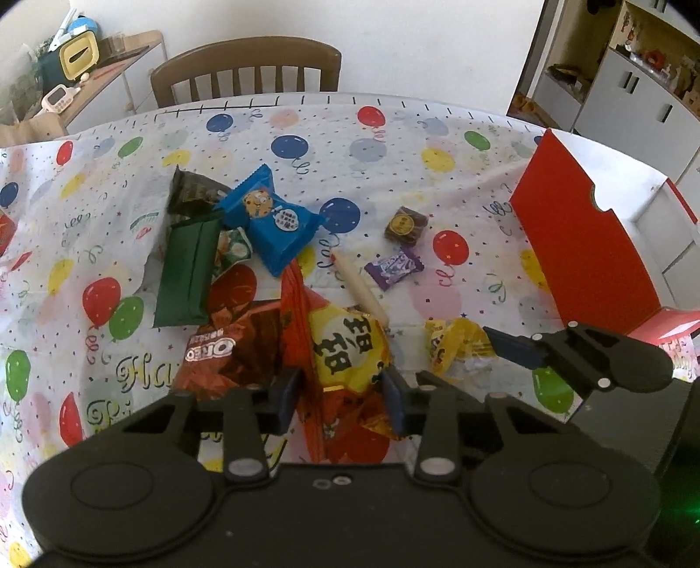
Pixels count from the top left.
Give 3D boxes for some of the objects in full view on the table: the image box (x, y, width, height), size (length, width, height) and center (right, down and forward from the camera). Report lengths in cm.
- yellow candy wrapper: [425, 318, 70, 60], [4.3, 3.9, 4.2], [7.3, 4.2, 21.3] cm
- brown Oreo packet: [384, 206, 44, 41], [2.8, 2.8, 2.5], [4.8, -4.5, 27.7] cm

